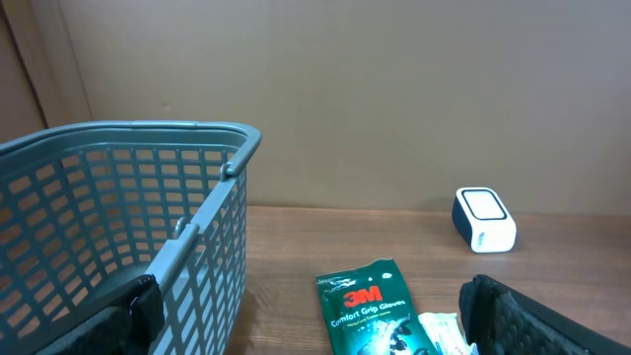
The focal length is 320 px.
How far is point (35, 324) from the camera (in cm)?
42.3
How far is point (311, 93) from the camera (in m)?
0.677
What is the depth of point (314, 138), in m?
0.721
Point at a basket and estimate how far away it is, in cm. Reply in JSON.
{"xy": [108, 182], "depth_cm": 50.6}
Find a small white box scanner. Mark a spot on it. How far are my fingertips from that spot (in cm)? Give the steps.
Where the fingertips would meet: pixel (313, 291), depth ≈ 9.5 cm
Small white box scanner: pixel (480, 216), depth ≈ 63.1 cm
Forward = object depth - fingertip depth = 63.1 - 9.5 = 53.6 cm
Right of the fingertips ≈ 32.6 cm
Down from the fingertips ≈ 4.2 cm
Distance = sqrt(forward^2 + right^2 + down^2) = sqrt(53.6^2 + 32.6^2 + 4.2^2) = 62.9 cm
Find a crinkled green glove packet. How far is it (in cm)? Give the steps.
Position in the image: (371, 319)
Edge pixels: (327, 328), (413, 305)
Size in the image = sqrt((413 - 327)^2 + (328 - 305)^2) = 89 px
Real size ≈ 12.7 cm
Depth = focal length * real size / size in the image = 320 * 12.7 / 89 = 45.7 cm
